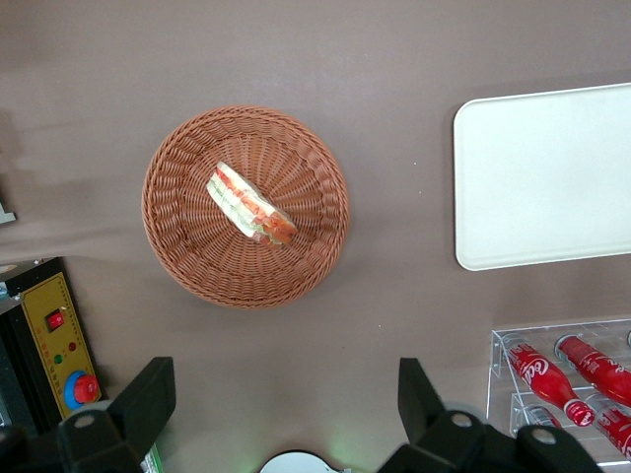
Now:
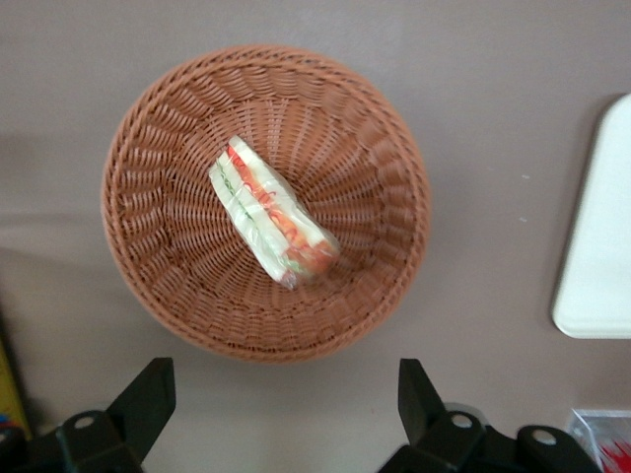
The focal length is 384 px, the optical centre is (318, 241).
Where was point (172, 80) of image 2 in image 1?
[178, 133]
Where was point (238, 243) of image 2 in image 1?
[230, 231]
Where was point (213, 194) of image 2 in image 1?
[210, 200]
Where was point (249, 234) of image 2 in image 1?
[233, 215]
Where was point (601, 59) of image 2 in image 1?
[444, 84]
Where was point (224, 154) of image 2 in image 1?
[214, 173]
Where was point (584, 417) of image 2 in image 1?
[498, 333]
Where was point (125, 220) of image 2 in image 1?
[157, 222]
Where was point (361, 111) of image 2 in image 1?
[294, 136]
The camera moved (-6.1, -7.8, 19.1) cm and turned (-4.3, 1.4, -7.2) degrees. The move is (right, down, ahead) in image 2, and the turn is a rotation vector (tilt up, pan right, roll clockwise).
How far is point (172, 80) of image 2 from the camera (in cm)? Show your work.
Same point in image 1: (178, 133)
Lens distortion: small
Corrected for the turn = (178, 133) rotated by (4.3, -1.4, 7.2) degrees = (181, 82)
Parallax in x = 181 − 172 = 9 px, too small to triangulate
Estimated depth ≈ 30.4 cm
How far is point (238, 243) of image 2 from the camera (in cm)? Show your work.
Same point in image 1: (230, 231)
Lens distortion: small
Corrected for the turn = (230, 231) rotated by (4.3, -1.4, 7.2) degrees = (223, 190)
Parallax in y = 190 − 243 = -53 px
Pixels from centre = 190 − 241 = -51 px
Depth = (focal length × move down − pixels from centre × move ahead) / parallax = (384 × (-7.8) − (-51) × 19.1) / (-53) = (-2995.2 − (-974.1)) / (-53) = -2021.1 / (-53) = 38.1 cm
